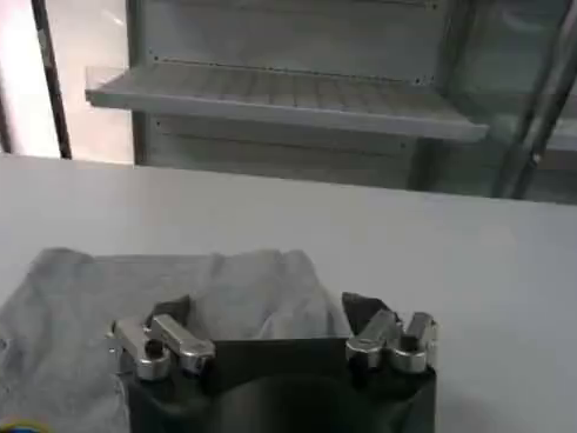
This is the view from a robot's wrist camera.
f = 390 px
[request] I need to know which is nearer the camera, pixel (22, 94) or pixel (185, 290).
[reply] pixel (185, 290)
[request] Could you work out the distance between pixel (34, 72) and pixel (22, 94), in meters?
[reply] 0.12
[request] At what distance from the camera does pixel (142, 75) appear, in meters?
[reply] 1.00
